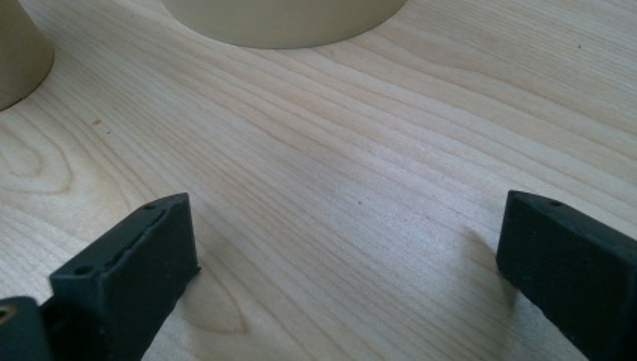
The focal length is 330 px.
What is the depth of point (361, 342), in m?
0.088
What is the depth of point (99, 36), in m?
0.143
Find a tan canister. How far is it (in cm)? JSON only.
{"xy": [272, 24], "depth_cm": 13.0}
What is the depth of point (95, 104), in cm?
12.5
